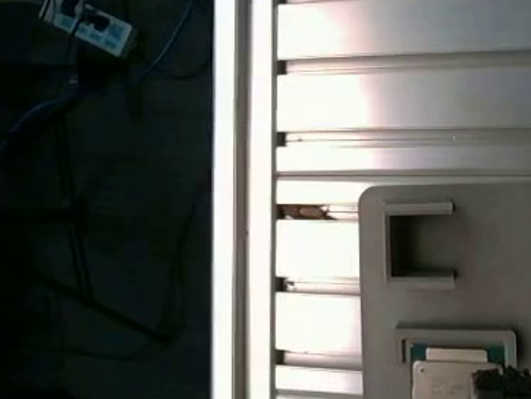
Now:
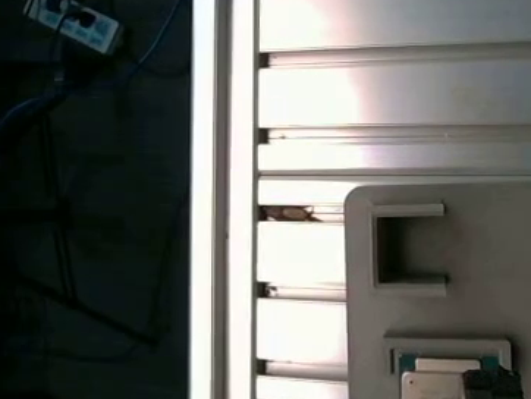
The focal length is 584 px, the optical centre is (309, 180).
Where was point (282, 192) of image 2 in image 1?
[299, 192]
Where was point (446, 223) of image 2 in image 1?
[455, 221]
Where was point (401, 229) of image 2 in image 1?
[412, 227]
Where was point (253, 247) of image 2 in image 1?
[271, 244]
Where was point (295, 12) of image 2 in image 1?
[311, 22]
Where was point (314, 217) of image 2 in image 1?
[329, 216]
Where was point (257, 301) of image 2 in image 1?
[276, 295]
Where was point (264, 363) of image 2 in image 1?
[283, 353]
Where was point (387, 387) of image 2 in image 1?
[399, 376]
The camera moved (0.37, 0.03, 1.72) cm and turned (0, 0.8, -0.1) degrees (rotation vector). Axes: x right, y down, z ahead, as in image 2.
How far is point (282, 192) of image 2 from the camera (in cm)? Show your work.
Match in image 1: (299, 192)
Lens distortion: small
Without the rotation = (299, 192) rotated by (0, -0.8, 0.1) degrees = (291, 192)
Parallax in x = 291 - 282 = 9 px, too small to triangulate
Depth by eye: about 29.6 cm
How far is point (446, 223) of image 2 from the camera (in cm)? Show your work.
Match in image 1: (455, 221)
Lens distortion: small
Without the rotation = (455, 221) rotated by (0, -0.8, 0.1) degrees = (446, 221)
Parallax in y = 221 - 223 = -2 px, too small to triangulate
Depth by eye: about 27.3 cm
